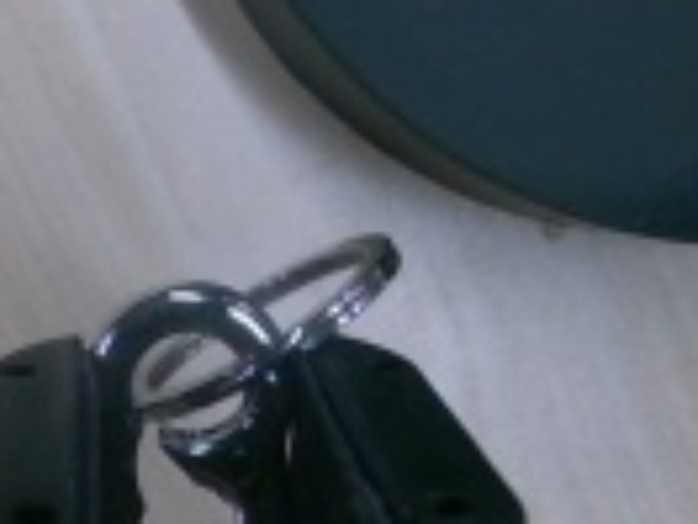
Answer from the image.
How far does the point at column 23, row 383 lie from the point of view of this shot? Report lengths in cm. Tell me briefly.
9.6 cm.
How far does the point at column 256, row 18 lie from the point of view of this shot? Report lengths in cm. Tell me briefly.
17.1 cm.
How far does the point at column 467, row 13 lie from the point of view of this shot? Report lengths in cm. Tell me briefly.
17.9 cm.
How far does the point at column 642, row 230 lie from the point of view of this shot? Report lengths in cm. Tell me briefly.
17.1 cm.
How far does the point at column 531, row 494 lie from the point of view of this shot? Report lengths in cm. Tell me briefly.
18.6 cm.
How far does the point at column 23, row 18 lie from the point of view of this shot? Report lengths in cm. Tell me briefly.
16.7 cm.
